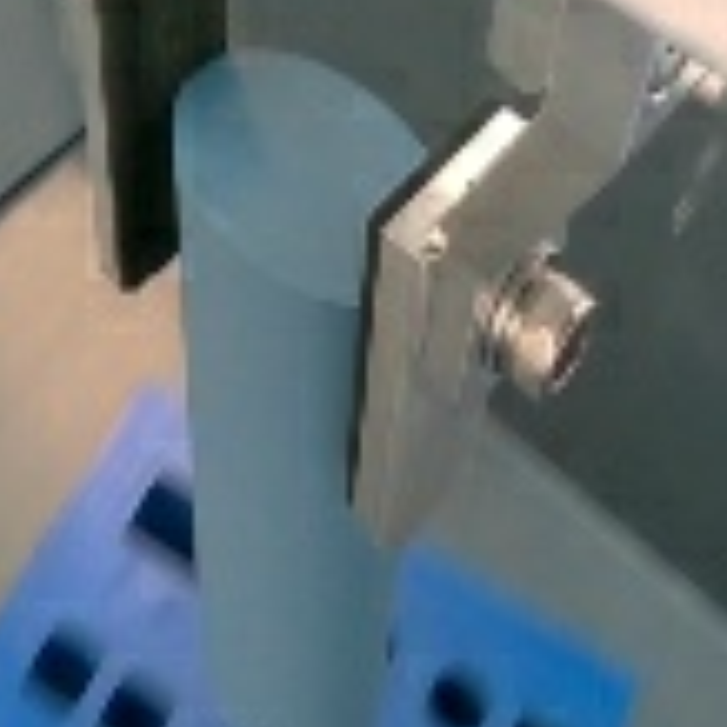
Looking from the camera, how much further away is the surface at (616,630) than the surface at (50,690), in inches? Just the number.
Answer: 3.2
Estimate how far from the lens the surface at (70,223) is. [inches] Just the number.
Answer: 22.7
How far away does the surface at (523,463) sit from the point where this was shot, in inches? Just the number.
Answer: 20.8
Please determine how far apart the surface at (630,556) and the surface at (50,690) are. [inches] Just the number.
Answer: 10.8
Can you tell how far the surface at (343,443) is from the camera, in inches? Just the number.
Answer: 5.2
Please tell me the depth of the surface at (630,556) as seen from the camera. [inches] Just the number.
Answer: 20.0
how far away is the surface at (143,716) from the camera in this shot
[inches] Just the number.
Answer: 15.7
